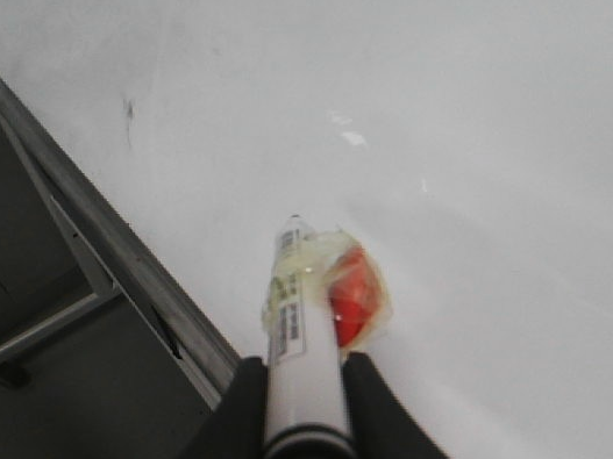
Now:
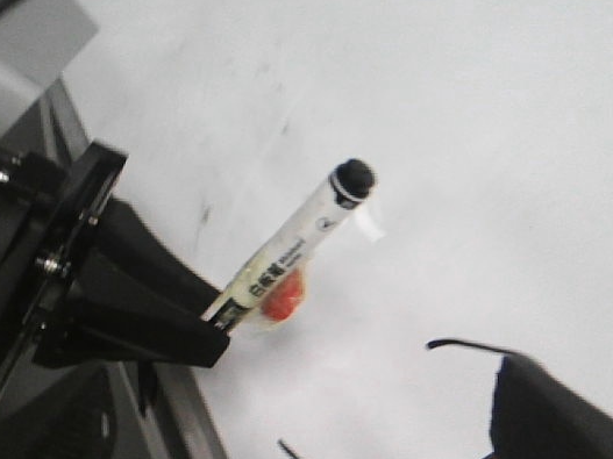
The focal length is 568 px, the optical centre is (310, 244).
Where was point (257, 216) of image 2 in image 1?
[177, 90]
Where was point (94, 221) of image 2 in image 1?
moved
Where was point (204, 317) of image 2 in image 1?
moved
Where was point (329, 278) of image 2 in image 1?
[259, 121]
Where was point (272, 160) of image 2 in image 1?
[176, 27]
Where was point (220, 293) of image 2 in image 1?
moved
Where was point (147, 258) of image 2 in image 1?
moved
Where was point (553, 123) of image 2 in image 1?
out of view
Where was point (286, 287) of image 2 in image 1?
moved
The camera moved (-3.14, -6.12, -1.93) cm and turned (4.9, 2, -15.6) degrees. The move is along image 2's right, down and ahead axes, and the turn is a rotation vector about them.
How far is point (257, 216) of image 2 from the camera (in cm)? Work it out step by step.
Same point in image 1: (177, 90)
Lens distortion: small
Without the rotation = (177, 90) rotated by (-4.9, -2, 15.6) degrees = (199, 108)
Parallax in y = 108 − 216 = -108 px
Pixels from centre = 108 − 244 = -136 px
Depth = (focal length × move down − pixels from centre × move ahead) / parallax = (568 × (-6.12) − (-136) × (-1.93)) / (-108) = (-3476.16 − 262.48) / (-108) = -3738.64 / (-108) = 34.6 cm
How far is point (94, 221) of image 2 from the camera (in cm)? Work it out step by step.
Same point in image 1: it moved, so can't triangulate
Estimated depth ≈ 22.2 cm
